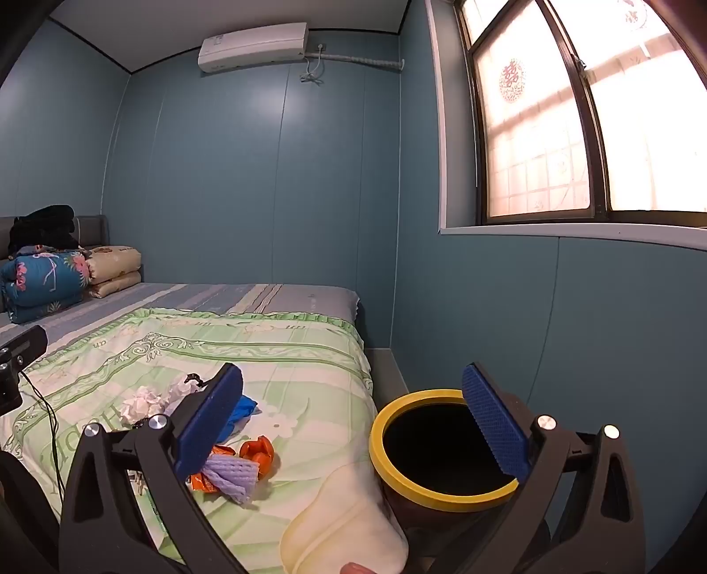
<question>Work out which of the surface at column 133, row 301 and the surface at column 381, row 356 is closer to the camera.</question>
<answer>The surface at column 133, row 301</answer>
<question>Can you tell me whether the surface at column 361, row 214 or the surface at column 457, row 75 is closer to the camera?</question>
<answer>The surface at column 457, row 75</answer>
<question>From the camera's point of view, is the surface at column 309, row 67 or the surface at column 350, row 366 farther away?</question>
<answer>The surface at column 309, row 67</answer>
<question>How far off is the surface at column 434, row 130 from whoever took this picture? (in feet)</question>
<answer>3.4 feet</answer>
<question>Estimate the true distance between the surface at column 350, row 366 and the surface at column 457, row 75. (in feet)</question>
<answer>4.3 feet</answer>
